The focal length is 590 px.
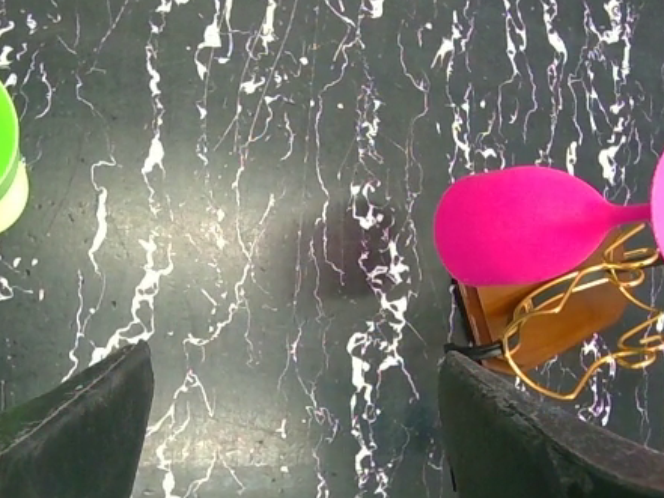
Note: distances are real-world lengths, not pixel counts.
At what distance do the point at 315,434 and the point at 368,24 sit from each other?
0.364 metres

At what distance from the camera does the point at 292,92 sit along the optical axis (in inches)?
19.96

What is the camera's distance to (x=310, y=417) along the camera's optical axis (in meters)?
0.497

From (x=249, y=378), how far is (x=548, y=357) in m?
0.312

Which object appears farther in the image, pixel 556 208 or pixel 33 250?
pixel 33 250

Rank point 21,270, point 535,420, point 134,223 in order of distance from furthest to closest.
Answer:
point 134,223 > point 21,270 > point 535,420

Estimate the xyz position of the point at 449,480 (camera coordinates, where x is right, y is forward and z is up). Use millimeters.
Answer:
(112, 553, -221)

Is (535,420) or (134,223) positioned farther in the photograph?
(134,223)

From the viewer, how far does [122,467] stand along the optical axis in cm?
12.0

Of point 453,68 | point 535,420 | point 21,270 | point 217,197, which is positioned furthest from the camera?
point 453,68

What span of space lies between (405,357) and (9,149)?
37.6 centimetres

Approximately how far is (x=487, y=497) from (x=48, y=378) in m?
0.387

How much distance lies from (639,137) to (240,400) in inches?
20.81

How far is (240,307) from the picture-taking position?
476 millimetres

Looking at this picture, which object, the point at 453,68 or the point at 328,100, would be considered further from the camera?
the point at 453,68

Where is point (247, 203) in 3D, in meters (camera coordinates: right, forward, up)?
(-0.069, 0.484, 0.036)

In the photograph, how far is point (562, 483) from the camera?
7.8 centimetres

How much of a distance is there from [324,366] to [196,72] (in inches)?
10.37

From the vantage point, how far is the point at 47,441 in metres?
0.085

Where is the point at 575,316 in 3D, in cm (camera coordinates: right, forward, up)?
(24.9, 61.4, -7.0)

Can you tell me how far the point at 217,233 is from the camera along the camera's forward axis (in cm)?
47.2

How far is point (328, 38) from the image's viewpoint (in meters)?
0.524

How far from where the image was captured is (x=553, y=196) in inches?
14.20
